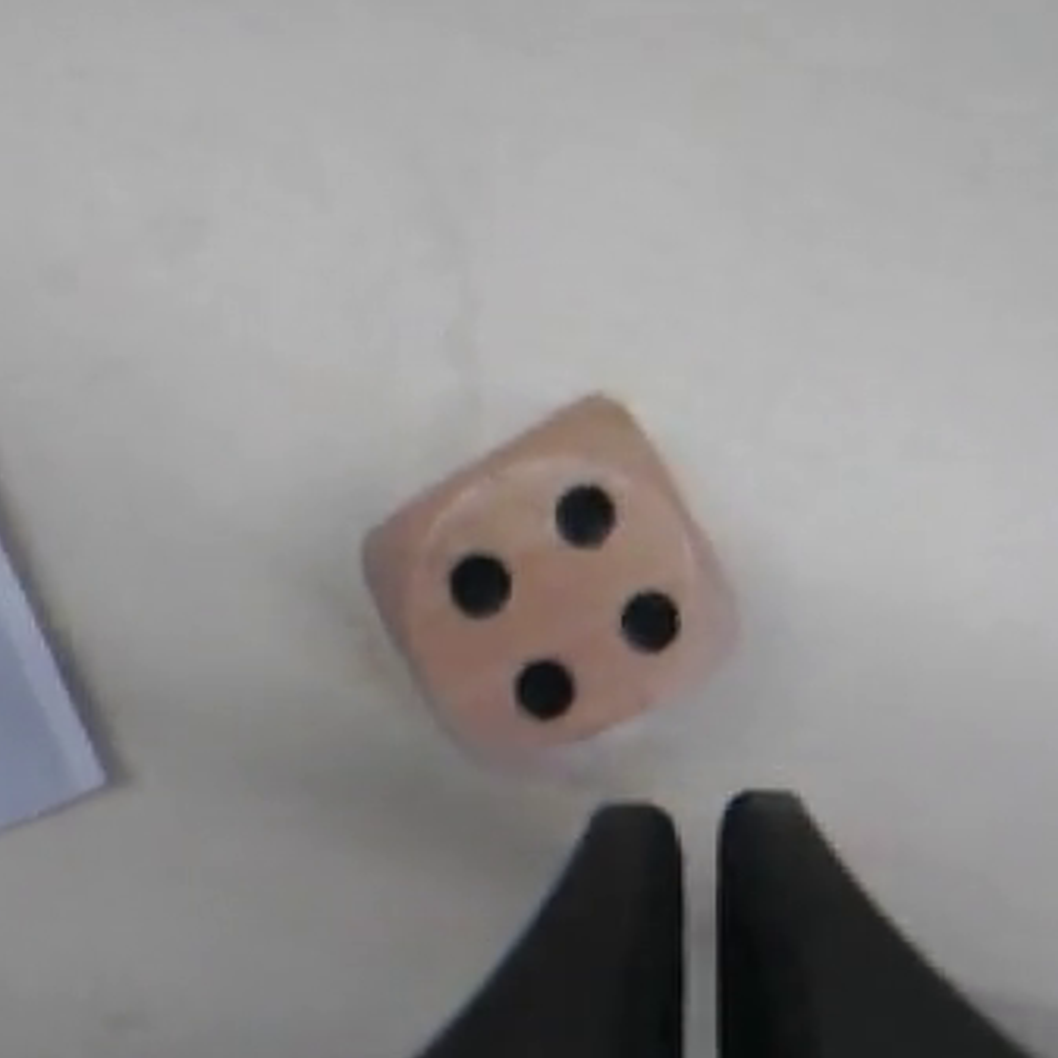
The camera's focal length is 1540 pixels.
**Question:** how wide the die is?
**Answer:** About 2.9 centimeters.

**Question:** Give me the depth of the die.
**Answer:** Its depth is about 14.0 centimeters.

